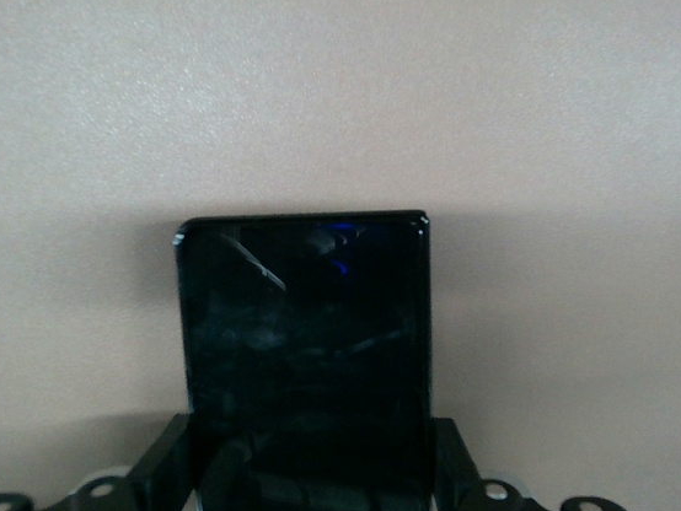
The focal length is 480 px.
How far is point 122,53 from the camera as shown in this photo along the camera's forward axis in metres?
0.139

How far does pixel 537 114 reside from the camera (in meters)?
0.164

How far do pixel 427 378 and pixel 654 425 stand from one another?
0.428 feet

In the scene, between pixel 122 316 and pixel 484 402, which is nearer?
pixel 122 316

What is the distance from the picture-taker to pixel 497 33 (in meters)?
0.157

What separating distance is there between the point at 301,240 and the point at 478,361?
0.294ft

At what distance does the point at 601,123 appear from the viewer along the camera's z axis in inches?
6.65

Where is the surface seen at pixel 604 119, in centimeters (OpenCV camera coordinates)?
(9.5, -4.9, 16.9)

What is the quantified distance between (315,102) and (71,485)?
0.492ft

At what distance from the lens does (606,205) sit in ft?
0.574

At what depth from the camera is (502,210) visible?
16.8 centimetres

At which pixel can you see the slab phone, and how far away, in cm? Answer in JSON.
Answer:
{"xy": [304, 348], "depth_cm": 13.2}

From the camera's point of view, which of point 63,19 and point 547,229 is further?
point 547,229

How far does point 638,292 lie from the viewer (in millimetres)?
184

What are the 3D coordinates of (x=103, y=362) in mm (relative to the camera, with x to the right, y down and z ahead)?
(-76, 35, 153)

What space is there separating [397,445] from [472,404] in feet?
0.186

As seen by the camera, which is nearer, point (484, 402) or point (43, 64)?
point (43, 64)

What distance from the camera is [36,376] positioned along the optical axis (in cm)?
15.1
